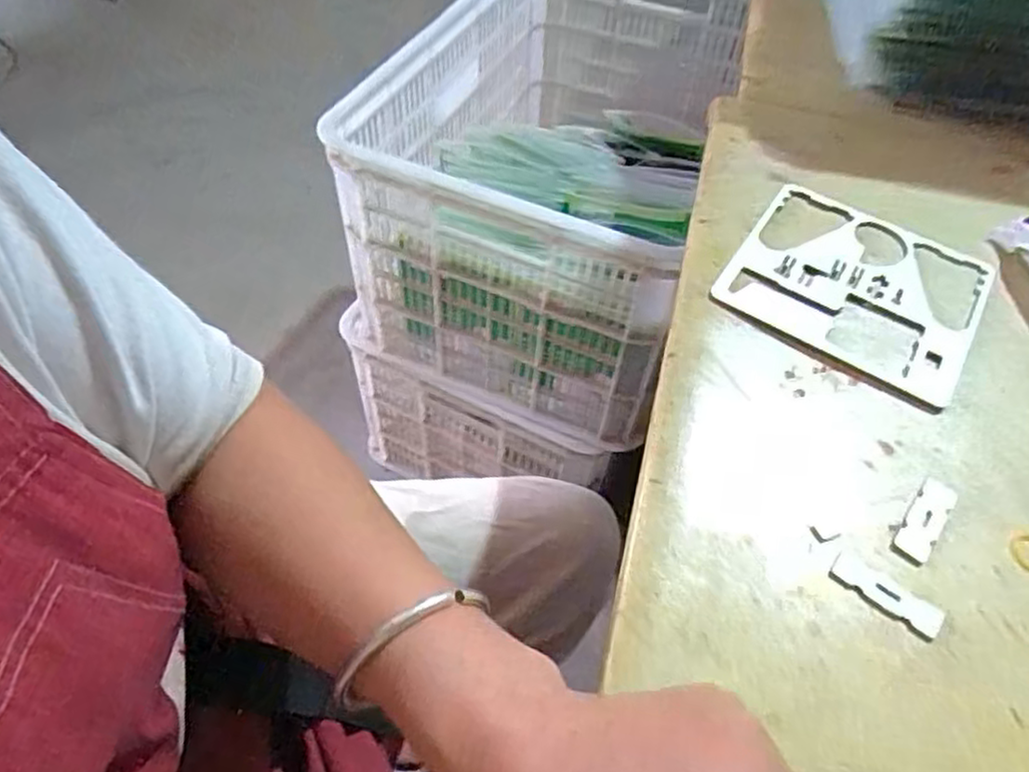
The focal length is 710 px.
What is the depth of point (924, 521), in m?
0.35
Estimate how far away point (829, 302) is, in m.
0.45
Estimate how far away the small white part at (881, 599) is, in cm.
33.2
